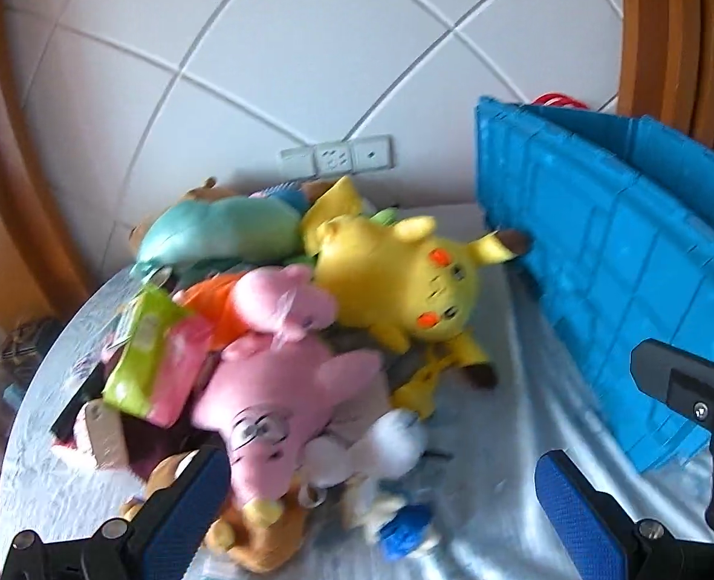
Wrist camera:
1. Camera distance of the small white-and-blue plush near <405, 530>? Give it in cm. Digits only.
29.5
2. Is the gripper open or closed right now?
The gripper is open, with its two fingers spread wide apart.
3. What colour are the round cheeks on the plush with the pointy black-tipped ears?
Orange-red
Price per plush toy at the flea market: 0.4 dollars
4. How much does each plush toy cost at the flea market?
Each plush toy costs 0.4 dollars.
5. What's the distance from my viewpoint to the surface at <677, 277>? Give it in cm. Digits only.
21.1
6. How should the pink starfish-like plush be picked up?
Grip its soft body gently and lift slowly so the toys around it aren't dragged along.
